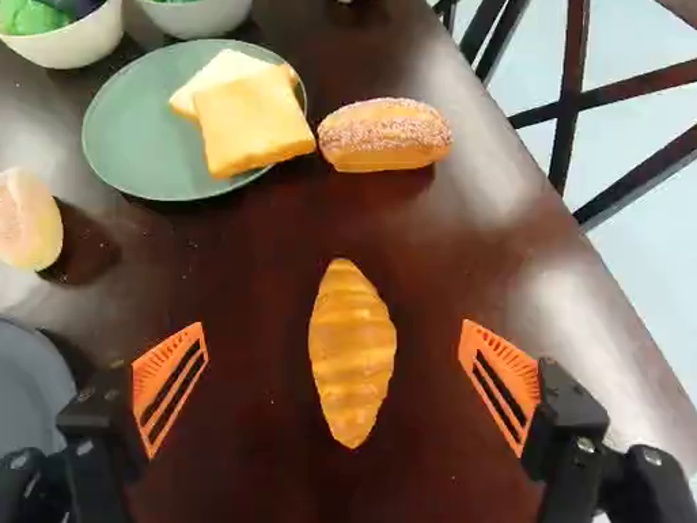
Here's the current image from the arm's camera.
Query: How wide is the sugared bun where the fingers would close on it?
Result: 0.068m.
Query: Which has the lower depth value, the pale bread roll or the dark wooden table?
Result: The dark wooden table.
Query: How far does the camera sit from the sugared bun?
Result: 0.305m.
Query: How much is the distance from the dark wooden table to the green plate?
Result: 0.376m.
